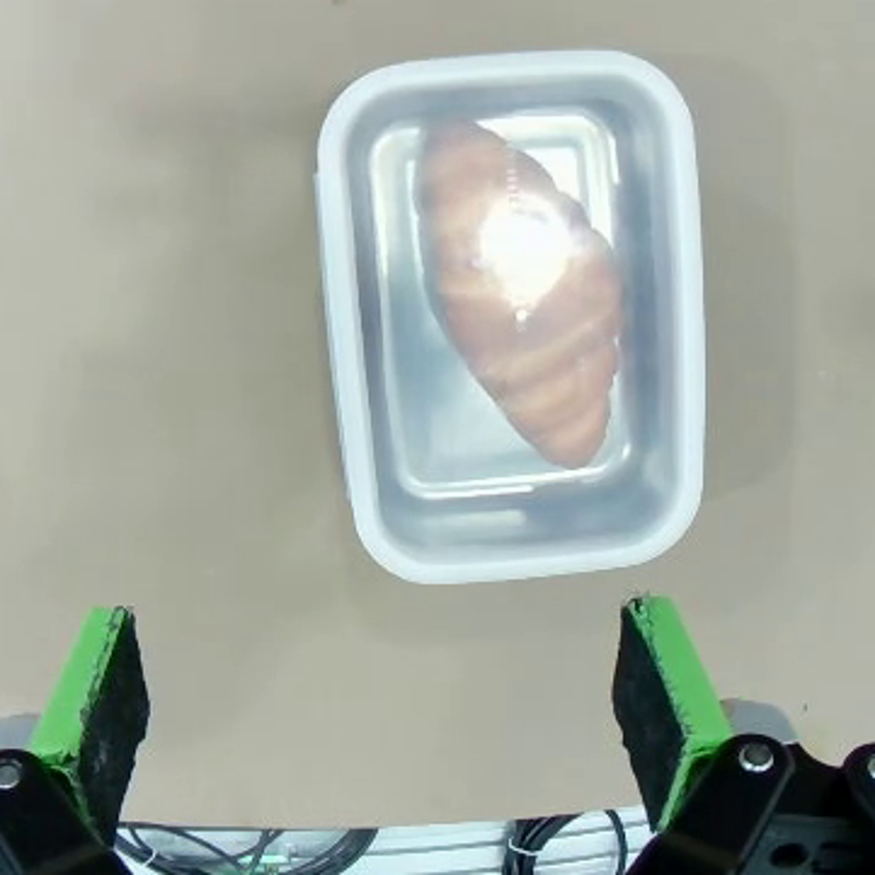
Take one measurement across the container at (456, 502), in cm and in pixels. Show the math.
Physical span ≈ 14.0 cm
Edges: (328, 329), (701, 303)
Span in the image = √((701 − 328)² + (329 − 303)²) = 374 px
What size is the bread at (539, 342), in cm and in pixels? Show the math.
Physical span ≈ 13.8 cm
Edges: (490, 132), (568, 467)
Span in the image = √((568 − 490)² + (467 − 132)²) = 344 px
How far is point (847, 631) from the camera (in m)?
0.393
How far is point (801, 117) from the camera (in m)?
0.338
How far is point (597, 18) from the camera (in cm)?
33.4
